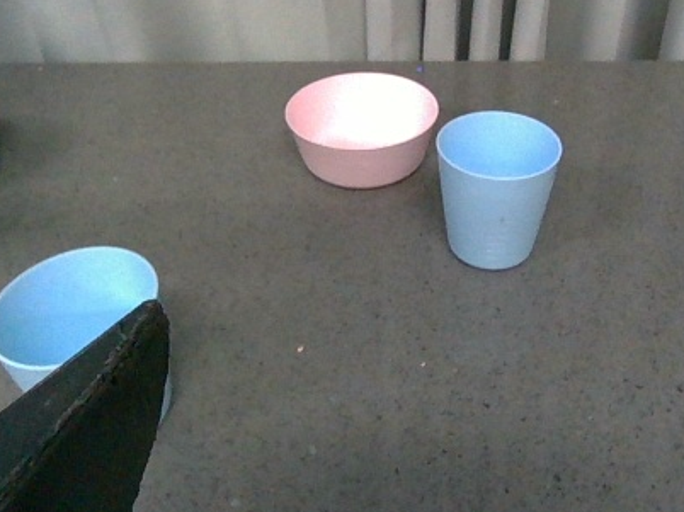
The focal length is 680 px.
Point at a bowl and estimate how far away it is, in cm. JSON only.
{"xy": [361, 126], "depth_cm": 59.1}
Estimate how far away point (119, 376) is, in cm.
8.2
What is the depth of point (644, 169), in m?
0.545
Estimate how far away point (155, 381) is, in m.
0.094
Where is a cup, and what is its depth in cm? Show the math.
Position in the image: (497, 155)
Edge pixels: (499, 111), (499, 267)
Size in the image = 267 - 111 = 156 px
True size ≈ 10.4 cm
Distance = focal length * true size / size in the image = 680 * 10.4 / 156 = 45.3 cm
